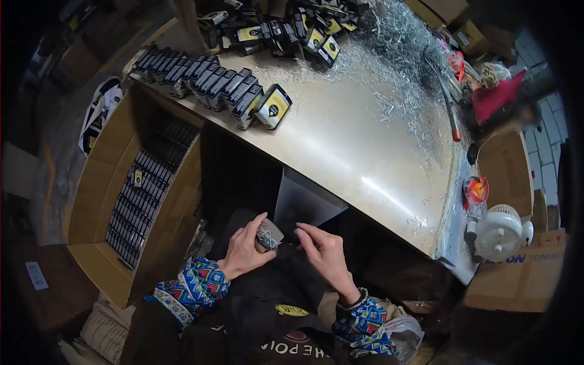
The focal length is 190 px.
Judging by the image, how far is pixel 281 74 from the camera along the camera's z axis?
0.368 metres

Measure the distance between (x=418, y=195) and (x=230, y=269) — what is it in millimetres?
464

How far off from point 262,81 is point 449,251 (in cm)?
67.5

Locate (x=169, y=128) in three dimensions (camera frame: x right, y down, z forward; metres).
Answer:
(-0.404, -0.191, 0.514)

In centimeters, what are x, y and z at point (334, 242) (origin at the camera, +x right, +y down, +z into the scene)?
(7.6, 9.4, 29.7)

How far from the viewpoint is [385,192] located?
1.201 feet

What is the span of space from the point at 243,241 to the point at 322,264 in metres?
0.159

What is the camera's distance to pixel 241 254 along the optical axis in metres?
0.345

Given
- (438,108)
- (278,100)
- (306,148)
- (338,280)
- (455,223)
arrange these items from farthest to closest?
(438,108), (455,223), (306,148), (278,100), (338,280)

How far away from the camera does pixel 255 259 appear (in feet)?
1.167

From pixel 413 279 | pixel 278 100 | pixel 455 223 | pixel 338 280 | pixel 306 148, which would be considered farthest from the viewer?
pixel 413 279

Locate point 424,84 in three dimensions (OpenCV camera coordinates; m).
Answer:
(0.458, -0.343, 0.439)

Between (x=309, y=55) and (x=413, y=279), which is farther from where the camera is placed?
(x=413, y=279)

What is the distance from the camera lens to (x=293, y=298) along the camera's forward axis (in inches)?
16.29

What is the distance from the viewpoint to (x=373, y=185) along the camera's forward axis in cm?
36.3

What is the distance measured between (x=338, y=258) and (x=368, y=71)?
0.470m

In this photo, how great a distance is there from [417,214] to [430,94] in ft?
1.394

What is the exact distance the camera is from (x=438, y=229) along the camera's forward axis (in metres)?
0.378

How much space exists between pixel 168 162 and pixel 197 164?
0.243m

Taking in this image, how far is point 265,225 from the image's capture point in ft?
1.210

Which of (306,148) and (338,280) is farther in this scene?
(306,148)

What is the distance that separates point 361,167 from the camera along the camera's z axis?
36.3 centimetres
